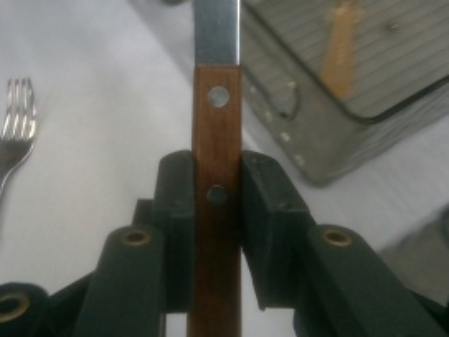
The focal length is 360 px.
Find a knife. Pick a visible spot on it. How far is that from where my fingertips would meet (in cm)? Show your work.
Where the fingertips would meet: pixel (212, 176), depth ≈ 11.2 cm
Knife: pixel (215, 131), depth ≈ 8.5 cm
Ahead = object depth - fingertip depth = 8.5 - 11.2 = -2.7 cm
Right of the fingertips ≈ -0.1 cm
Down from the fingertips ≈ -1.2 cm
Straight-line distance = √(ahead² + right² + down²) = √((-2.7)² + (-0.1)² + (-1.2)²) = 3.0 cm
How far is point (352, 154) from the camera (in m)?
0.18
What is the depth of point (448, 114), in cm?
23.1
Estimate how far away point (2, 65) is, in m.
0.27
